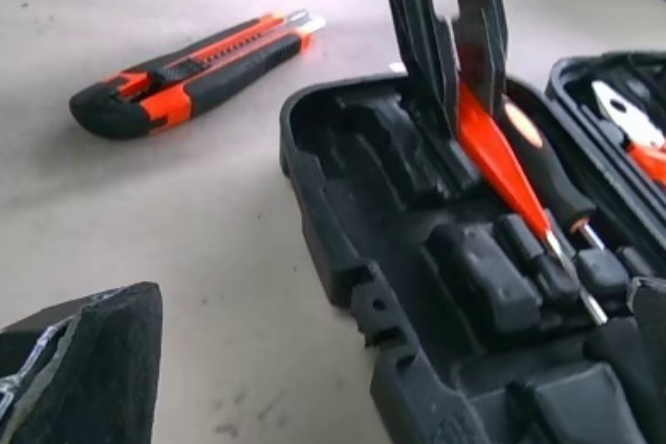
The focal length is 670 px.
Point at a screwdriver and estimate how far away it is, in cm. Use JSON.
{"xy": [482, 138], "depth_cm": 29.0}
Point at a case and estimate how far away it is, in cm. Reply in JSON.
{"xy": [516, 405], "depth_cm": 23.0}
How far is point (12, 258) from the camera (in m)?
0.256
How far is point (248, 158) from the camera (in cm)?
30.9
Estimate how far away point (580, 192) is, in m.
0.303
